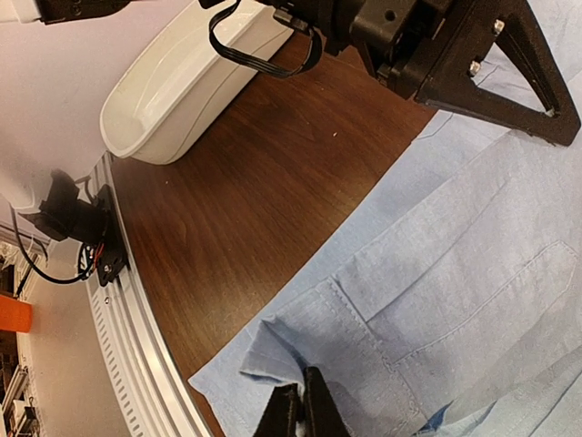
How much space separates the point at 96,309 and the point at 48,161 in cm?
34.9

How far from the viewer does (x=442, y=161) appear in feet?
0.765

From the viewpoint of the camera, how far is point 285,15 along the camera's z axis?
118mm

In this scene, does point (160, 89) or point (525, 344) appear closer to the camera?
point (525, 344)

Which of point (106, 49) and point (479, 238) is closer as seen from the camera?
point (479, 238)

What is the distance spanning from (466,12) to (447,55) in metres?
0.019

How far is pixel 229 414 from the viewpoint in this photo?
235 millimetres

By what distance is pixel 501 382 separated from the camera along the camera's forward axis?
0.150 meters

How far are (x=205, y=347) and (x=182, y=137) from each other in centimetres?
25.8

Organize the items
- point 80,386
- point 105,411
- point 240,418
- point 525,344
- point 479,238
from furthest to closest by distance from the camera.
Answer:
point 80,386
point 105,411
point 240,418
point 479,238
point 525,344

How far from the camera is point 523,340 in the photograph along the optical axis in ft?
0.503

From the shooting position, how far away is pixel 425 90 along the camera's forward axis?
0.097m

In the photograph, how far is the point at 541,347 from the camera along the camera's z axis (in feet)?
0.474

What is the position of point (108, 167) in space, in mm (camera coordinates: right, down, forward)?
(-375, -100, 537)

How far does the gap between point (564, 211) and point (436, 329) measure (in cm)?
13.1

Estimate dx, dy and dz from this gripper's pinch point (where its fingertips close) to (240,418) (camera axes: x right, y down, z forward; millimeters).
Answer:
(-50, 123, 137)

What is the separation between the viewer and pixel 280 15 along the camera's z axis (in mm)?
119

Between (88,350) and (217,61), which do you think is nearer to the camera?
(217,61)

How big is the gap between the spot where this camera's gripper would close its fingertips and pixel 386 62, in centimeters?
12.5

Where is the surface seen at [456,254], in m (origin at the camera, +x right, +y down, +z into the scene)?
(0.115, 0.027, 0.199)

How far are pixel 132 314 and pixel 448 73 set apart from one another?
40.8 cm

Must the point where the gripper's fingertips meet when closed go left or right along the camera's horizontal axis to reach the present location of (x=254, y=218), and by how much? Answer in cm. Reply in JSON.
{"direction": "left", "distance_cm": 4.3}

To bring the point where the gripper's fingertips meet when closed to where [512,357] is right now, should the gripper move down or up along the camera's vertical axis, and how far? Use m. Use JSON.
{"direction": "down", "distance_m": 0.037}

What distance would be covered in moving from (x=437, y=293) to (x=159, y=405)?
0.308 m

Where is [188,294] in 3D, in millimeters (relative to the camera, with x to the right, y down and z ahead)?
(-116, 84, 315)

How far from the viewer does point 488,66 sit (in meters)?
0.236

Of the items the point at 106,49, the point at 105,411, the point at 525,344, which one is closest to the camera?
the point at 525,344
